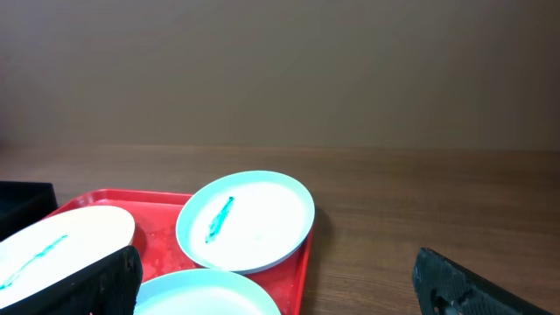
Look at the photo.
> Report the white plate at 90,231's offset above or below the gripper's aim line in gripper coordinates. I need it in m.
Down by 0.196 m
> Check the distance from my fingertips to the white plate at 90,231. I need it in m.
About 0.418 m
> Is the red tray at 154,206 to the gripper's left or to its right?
Left
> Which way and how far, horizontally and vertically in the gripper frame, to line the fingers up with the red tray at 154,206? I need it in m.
Left by 0.202 m, then down by 0.194 m
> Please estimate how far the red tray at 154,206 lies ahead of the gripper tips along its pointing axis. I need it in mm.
About 310 mm
